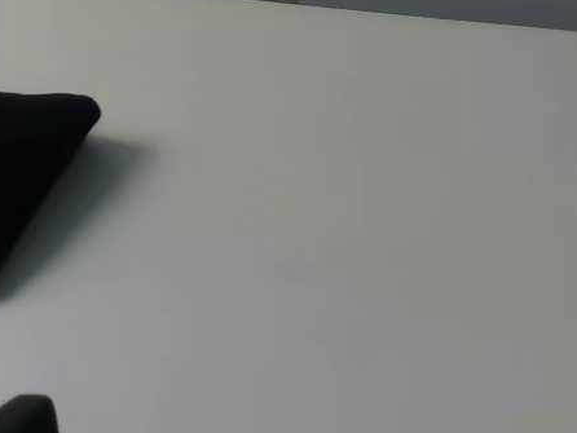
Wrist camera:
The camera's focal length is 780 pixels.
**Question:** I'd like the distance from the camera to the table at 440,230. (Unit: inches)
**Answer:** ~19.2 in

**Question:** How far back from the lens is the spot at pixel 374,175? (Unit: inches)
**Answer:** ~20.7 in

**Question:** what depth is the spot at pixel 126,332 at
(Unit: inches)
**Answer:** ~17.7 in

